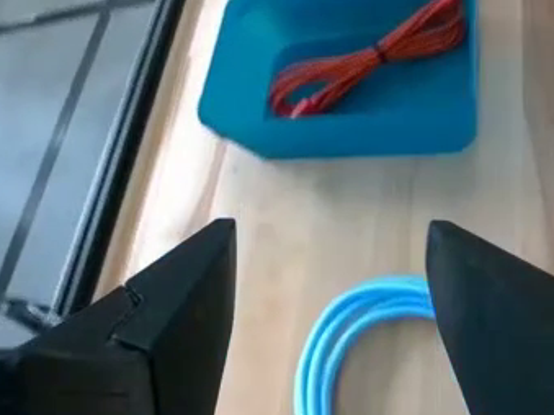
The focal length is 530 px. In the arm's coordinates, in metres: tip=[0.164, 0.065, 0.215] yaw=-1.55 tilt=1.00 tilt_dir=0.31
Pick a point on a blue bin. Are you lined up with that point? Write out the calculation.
Blue bin: pixel (317, 12)
Spot straight below the gripper: (483, 412)
Error right in the picture ≈ -0.062 m
Error up in the picture ≈ 0.292 m
Picture right, in the arm's axes = (cos(yaw), sin(yaw)) = (cos(-1.55), sin(-1.55)) = (0.021, -1.000)
Picture up, in the arm's axes = (-sin(yaw), cos(yaw)) = (1.000, 0.021)
Move = error right × picture right + error up × picture up = -0.062 × (0.021, -1.000) + 0.292 × (1.000, 0.021) = (0.291, 0.068) m
New position = tip + move = (0.164, 0.065) + (0.291, 0.068) = (0.455, 0.133) m
Distance to move = √(0.291² + 0.068²) = 0.299 m
Lined up (within 0.02 m)? 0.299 ≥ 0.02, so no
